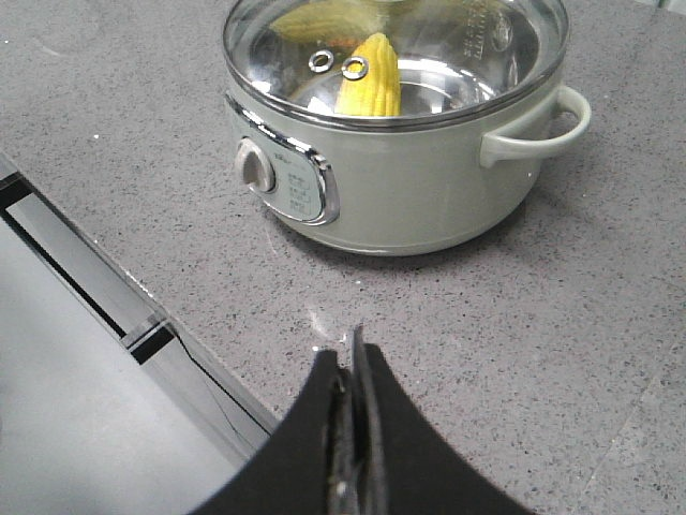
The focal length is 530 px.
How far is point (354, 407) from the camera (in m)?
0.10
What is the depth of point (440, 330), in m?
0.37
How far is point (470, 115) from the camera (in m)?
0.30
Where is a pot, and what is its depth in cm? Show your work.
Location: (407, 161)
Edge pixels: (234, 128), (587, 128)
Span in the image = 587 - 234 = 353 px
Real span: about 22.7 cm
Distance = focal length * real span / span in the image = 530 * 22.7 / 353 = 34.1 cm
